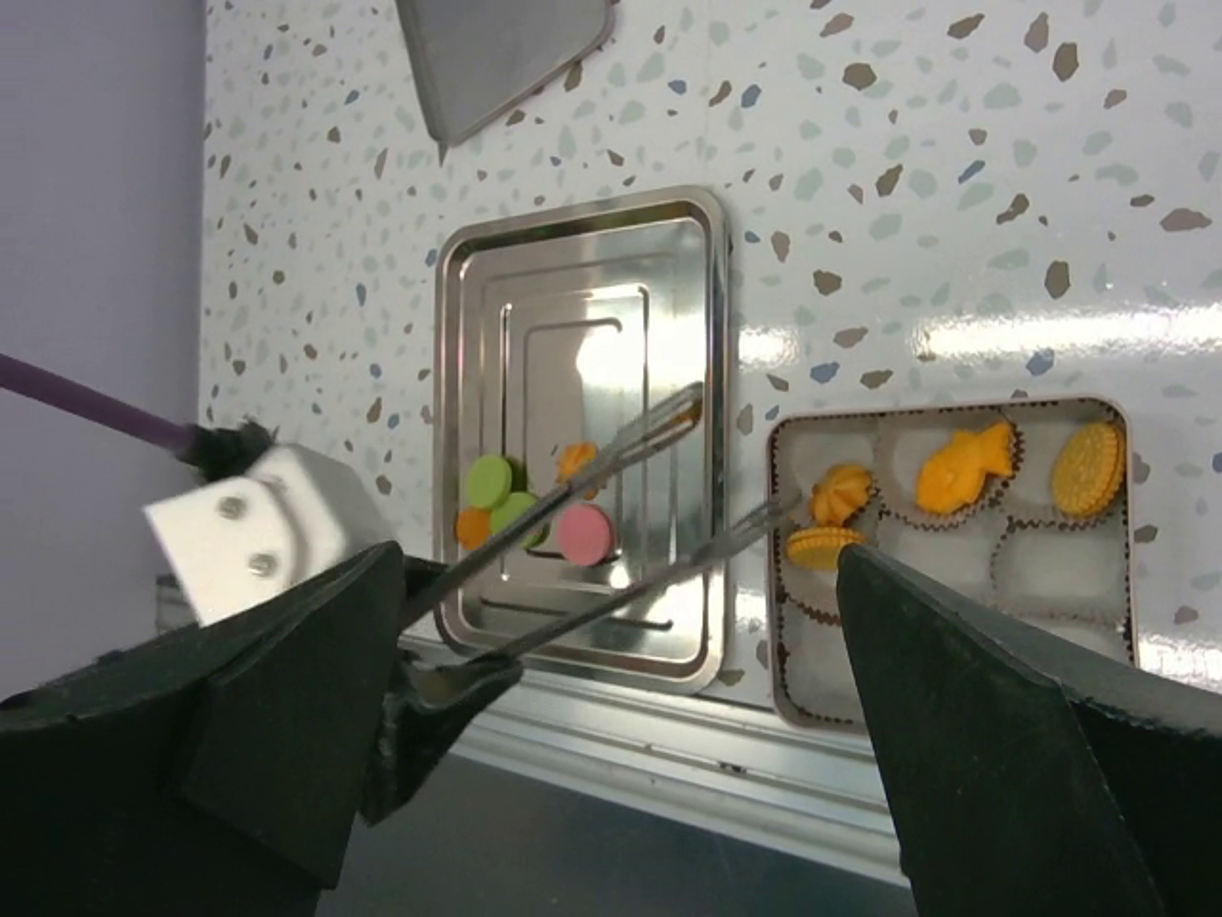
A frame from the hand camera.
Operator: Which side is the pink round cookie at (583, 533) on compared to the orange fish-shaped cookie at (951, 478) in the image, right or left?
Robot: Left
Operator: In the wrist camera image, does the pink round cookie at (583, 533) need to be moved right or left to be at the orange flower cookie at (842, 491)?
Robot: Right
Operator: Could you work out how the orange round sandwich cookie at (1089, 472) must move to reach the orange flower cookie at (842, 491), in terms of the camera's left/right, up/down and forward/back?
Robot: 104 millimeters to the left, 11 millimeters down, 66 millimeters forward
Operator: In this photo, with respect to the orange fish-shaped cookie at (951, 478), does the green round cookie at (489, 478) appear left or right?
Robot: Left
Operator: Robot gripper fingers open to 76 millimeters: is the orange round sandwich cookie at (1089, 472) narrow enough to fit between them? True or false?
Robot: True
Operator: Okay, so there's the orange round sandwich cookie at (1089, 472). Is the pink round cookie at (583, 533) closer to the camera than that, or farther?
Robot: Farther
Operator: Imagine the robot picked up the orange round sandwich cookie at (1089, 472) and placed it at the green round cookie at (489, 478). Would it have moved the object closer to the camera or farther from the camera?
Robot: Farther
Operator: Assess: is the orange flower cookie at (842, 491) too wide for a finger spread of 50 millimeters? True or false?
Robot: False
